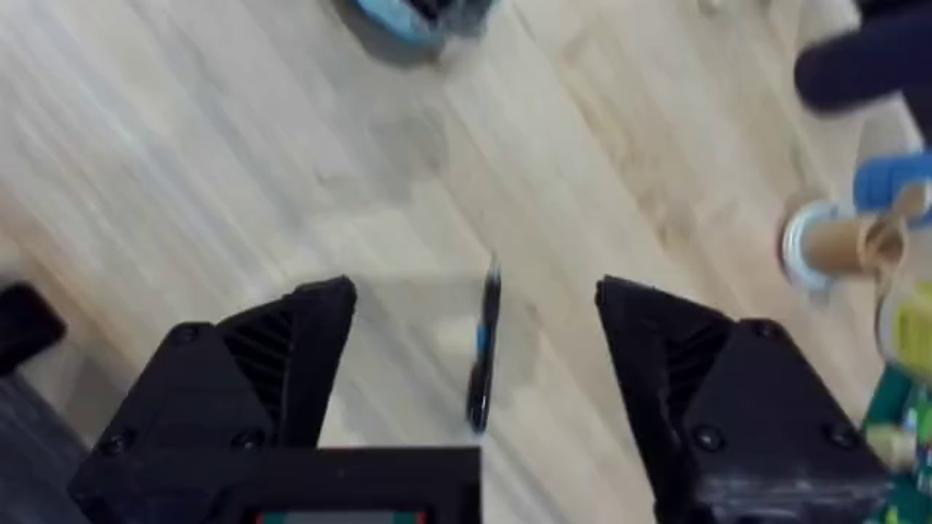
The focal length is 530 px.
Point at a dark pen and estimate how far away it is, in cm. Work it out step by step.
Pixel: (481, 377)
Edge pixels: (476, 431), (492, 260)
Size in pixels = √((492 − 476)² + (431 − 260)²) = 172 px
Real size ≈ 13.8 cm
Distance from the camera = focal length × real size ÷ size in pixels = 530 × 13.8 ÷ 172 = 42.5 cm
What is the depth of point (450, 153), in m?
0.427
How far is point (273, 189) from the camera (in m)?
0.394
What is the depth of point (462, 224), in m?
0.430
